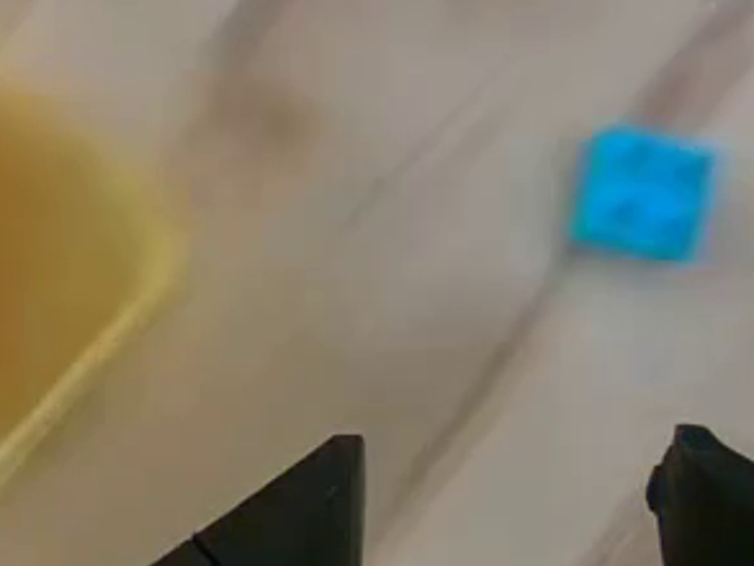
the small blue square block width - 3.6 cm
